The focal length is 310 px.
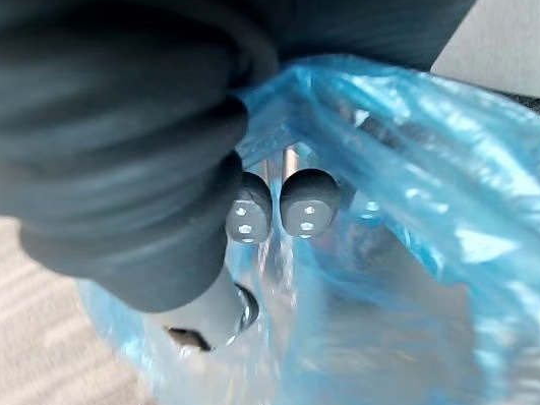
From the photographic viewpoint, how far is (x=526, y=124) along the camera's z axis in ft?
0.254

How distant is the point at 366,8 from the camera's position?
0.080m

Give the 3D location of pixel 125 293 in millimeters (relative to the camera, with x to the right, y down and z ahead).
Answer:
(-25, 16, 54)

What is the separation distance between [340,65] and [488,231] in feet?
0.213

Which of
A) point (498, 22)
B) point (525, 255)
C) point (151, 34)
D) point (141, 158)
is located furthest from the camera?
point (498, 22)

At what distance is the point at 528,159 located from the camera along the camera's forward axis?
7.9cm

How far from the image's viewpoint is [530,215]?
0.282 feet

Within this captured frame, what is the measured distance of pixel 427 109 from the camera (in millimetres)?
78

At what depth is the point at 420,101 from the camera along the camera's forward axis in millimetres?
78

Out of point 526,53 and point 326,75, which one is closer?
point 326,75

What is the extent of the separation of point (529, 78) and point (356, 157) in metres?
0.258

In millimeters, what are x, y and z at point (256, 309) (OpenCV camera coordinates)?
(-7, 55, 156)

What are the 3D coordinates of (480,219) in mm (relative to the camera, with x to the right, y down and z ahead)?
(62, 5, 88)

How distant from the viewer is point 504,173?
0.081m

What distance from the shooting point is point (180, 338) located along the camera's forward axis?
0.241ft

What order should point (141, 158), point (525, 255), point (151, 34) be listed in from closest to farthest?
point (141, 158) < point (151, 34) < point (525, 255)

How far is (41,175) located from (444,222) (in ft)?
0.342

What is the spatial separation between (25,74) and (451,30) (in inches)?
4.14

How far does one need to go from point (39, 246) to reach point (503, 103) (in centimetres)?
12.0

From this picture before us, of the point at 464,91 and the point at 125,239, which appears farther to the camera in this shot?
the point at 464,91

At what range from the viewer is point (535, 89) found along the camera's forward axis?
25.3cm

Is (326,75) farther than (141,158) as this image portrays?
Yes

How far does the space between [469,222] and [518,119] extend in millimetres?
30
